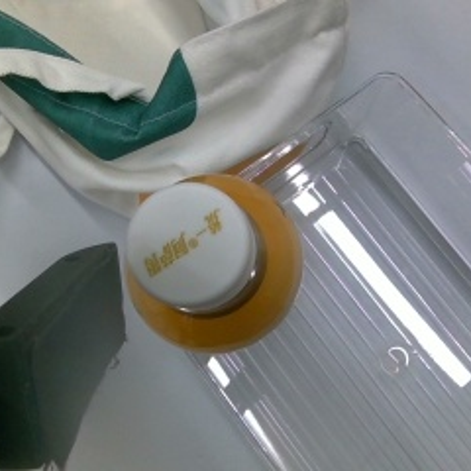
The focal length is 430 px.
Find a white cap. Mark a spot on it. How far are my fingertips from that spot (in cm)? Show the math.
Where the fingertips would meet: pixel (298, 259), depth ≈ 11.2 cm
White cap: pixel (191, 240), depth ≈ 9.8 cm
Ahead = object depth - fingertip depth = 9.8 - 11.2 = -1.4 cm
Right of the fingertips ≈ -2.6 cm
Down from the fingertips ≈ -0.5 cm
Straight-line distance = √(ahead² + right² + down²) = √((-1.4)² + (-2.6)² + (-0.5)²) = 3.0 cm
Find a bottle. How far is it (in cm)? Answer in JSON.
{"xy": [214, 250], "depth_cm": 9.8}
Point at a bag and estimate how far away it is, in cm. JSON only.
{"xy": [167, 85], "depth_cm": 18.1}
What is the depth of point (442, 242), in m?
0.264
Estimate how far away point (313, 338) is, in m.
0.258
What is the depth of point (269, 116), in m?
0.196
